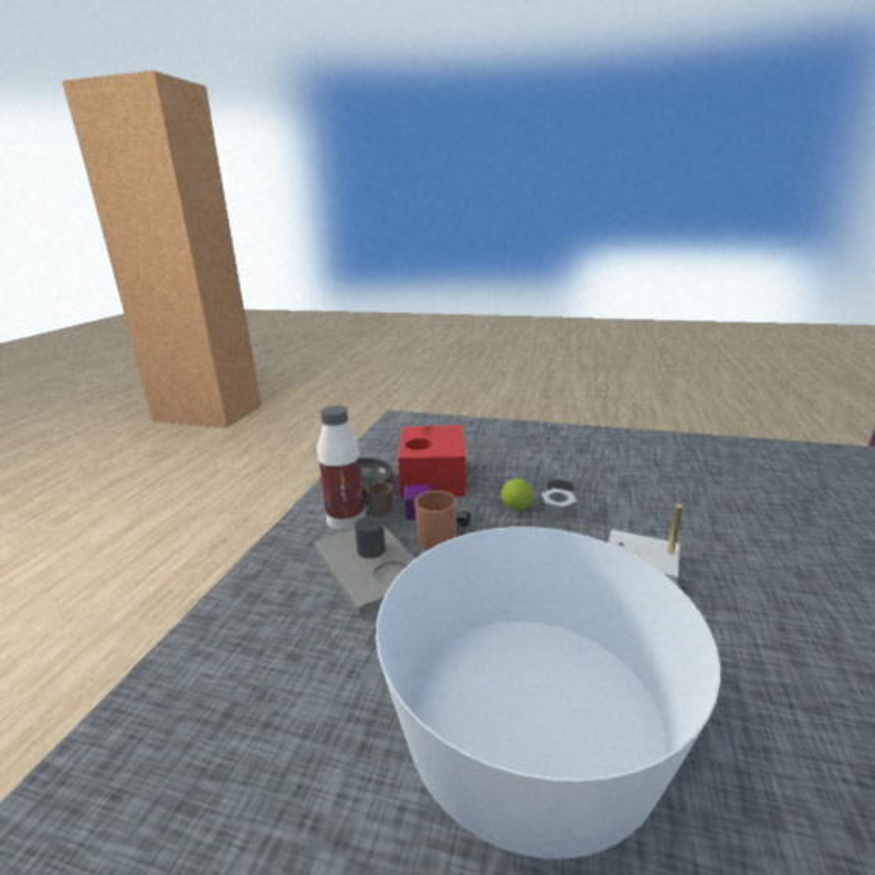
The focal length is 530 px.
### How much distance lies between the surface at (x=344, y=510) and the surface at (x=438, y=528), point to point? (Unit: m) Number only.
0.12

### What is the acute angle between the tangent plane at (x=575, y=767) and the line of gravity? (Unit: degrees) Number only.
90

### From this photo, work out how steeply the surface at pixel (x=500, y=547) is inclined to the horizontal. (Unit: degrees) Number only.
81

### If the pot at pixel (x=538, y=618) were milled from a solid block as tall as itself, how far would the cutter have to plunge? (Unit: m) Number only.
0.09

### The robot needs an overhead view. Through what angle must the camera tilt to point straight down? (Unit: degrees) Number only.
66

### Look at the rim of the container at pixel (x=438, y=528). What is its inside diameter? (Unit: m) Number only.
0.04

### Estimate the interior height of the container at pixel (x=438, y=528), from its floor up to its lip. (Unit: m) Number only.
0.05

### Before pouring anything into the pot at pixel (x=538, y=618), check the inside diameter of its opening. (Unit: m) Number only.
0.22

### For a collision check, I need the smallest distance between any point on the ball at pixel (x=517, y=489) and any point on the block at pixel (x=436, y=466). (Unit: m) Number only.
0.05

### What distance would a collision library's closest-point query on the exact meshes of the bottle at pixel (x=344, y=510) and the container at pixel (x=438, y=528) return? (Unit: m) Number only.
0.08

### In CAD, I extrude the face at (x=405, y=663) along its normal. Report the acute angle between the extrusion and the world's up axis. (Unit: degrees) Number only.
80

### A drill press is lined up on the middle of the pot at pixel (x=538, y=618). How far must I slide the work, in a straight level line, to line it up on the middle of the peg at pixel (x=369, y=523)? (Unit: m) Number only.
0.24

